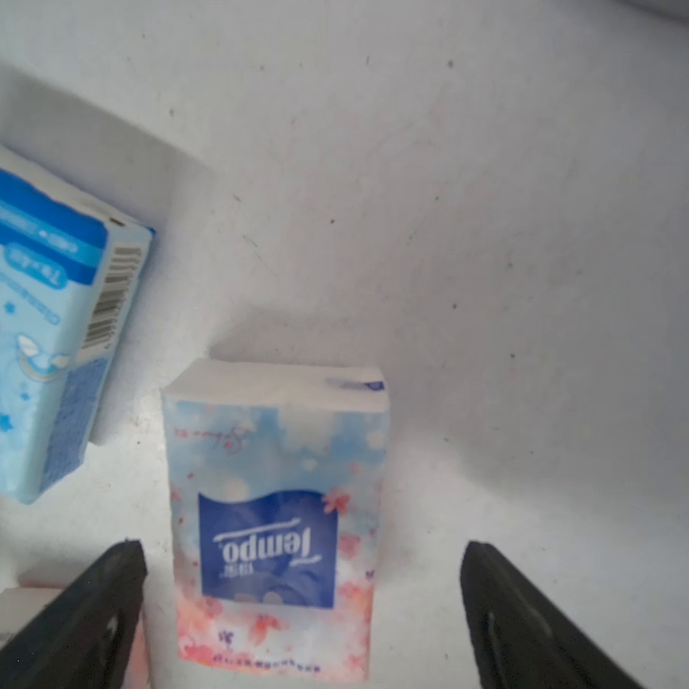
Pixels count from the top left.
Input: How far must the fingertips go to be at the pink packet at <273, 513>?
Output: 0.7 in
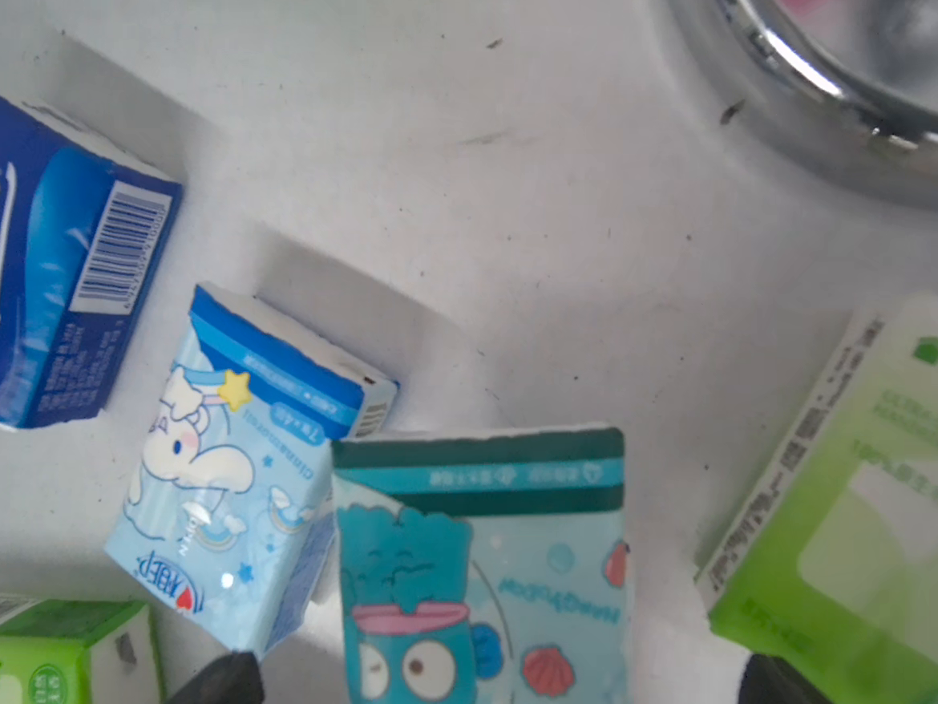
Input: How far must the fingertips go to be at the teal cartoon-fish packet?
Output: 0.6 in
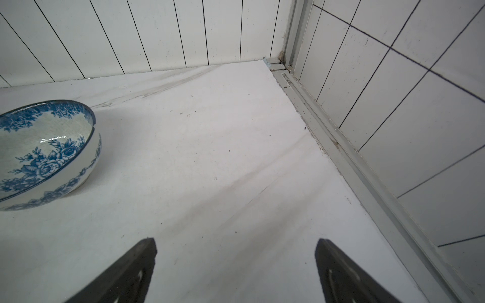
Input: How far must the fingertips go to be at the blue-white floral bowl at <46, 157>?
Output: 9.9 in
